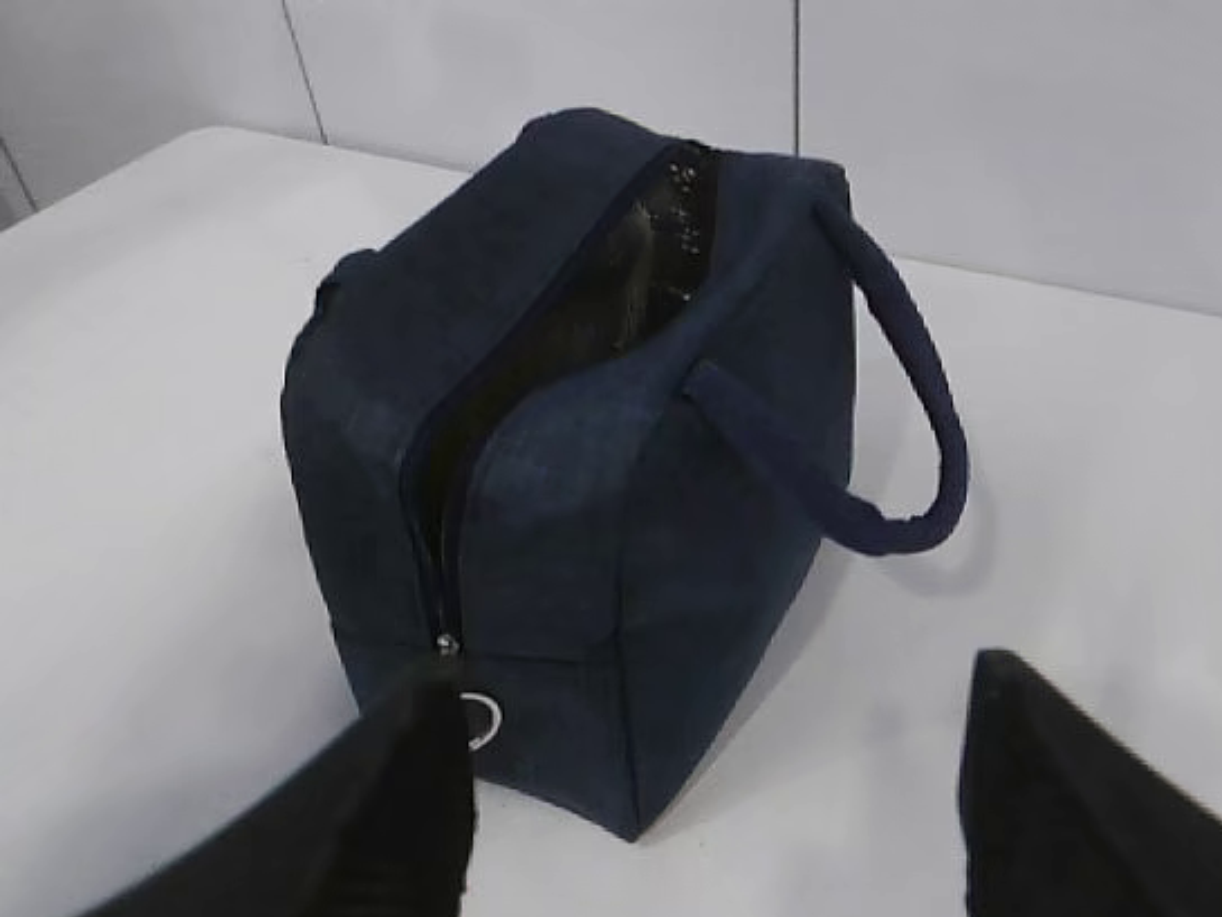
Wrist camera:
Can the hand, opened 0.14 metres, get around the bag near (570, 402)? -> No.
What depth would a depth sensor at the camera report for the zipper near (445, 521)? Measure in metres. -> 0.322 metres.
distance from camera to the handle near (734, 409)? Measure in metres. -> 0.313 metres.
How much distance lies between the bag near (570, 402) and the handle near (734, 409), point to point? Measure in metres. -> 0.046 metres.
If I'm looking through this camera, how far away is the bag near (570, 402)? Measure in metres. -> 0.311 metres.
